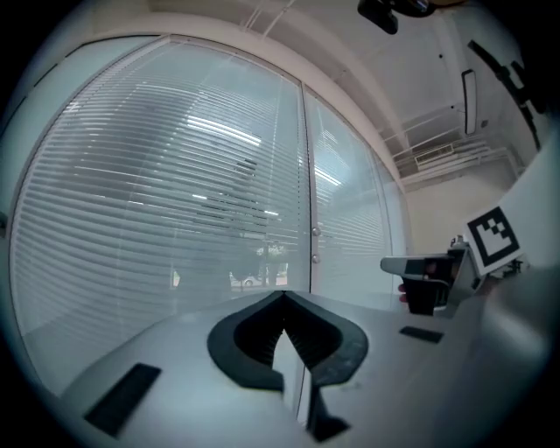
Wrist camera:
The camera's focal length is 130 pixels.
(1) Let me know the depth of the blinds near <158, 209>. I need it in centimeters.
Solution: about 23.7 centimetres
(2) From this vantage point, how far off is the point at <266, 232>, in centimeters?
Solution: about 39.3 centimetres
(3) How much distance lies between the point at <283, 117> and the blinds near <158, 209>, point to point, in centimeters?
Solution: about 66.0 centimetres
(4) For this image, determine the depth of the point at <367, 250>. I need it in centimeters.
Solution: about 74.9 centimetres
